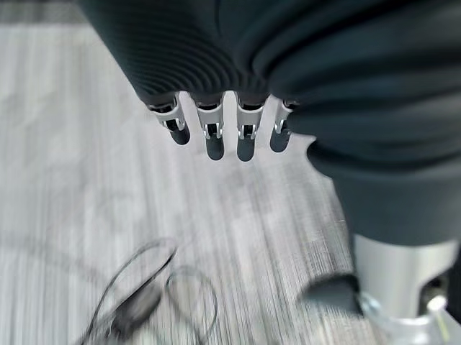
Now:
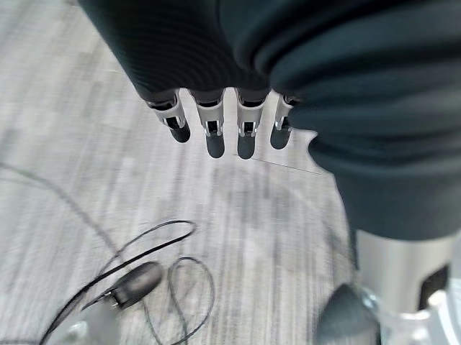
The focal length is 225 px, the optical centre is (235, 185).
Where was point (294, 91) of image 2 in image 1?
on the gripper
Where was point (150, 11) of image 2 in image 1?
on the gripper
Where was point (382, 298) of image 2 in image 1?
on the gripper
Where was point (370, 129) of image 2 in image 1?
on the gripper
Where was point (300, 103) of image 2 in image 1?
on the gripper
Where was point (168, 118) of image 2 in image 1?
on the gripper
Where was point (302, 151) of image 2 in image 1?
hidden
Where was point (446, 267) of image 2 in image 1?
on the gripper
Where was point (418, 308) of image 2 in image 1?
on the gripper
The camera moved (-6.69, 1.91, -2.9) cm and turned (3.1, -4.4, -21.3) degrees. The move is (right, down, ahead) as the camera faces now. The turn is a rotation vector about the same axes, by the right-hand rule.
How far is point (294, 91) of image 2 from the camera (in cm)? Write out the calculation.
Same point in image 1: it moves with the camera, so can't triangulate
Depth by eye ≈ 6.7 cm
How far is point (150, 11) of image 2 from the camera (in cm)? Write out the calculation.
Same point in image 1: it moves with the camera, so can't triangulate
Depth by eye ≈ 5.9 cm
